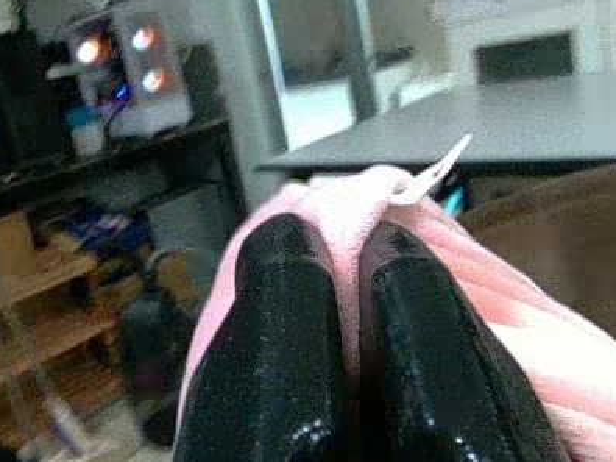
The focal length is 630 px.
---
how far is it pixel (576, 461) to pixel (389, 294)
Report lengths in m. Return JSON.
{"value_m": 0.033}

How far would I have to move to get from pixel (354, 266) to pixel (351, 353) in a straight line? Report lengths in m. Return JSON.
{"value_m": 0.013}

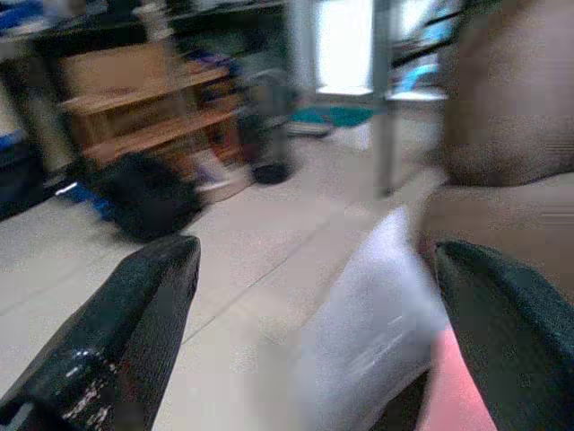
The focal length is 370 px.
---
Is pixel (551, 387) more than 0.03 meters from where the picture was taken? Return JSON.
{"value": true}

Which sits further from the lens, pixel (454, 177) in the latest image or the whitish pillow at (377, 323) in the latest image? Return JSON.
{"value": "pixel (454, 177) in the latest image"}

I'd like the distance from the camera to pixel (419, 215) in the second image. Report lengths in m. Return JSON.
{"value_m": 0.623}

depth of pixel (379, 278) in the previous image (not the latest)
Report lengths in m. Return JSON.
{"value_m": 0.076}

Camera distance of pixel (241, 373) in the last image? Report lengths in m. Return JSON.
{"value_m": 0.808}

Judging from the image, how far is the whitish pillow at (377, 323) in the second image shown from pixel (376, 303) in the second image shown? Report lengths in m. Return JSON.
{"value_m": 0.027}

